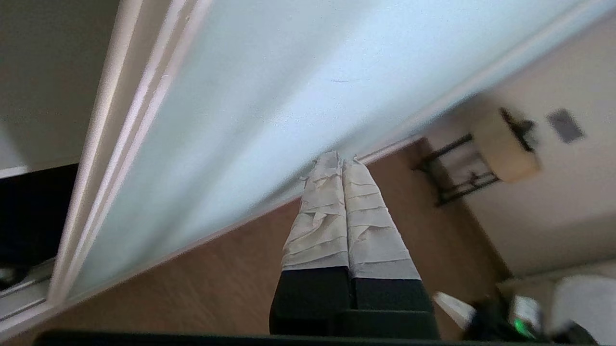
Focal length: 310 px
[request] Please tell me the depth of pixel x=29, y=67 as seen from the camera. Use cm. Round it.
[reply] ~40 cm
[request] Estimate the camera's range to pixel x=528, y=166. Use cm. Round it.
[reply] ~178 cm
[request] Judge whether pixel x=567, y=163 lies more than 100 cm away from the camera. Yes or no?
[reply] yes
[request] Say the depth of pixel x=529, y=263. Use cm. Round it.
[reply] ~202 cm
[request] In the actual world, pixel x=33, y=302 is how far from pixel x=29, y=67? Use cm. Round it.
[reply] ~49 cm
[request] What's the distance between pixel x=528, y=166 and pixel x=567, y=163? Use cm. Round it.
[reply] ~27 cm
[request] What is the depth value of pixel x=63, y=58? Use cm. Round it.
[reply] ~44 cm
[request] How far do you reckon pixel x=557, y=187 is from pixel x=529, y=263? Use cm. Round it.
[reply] ~53 cm
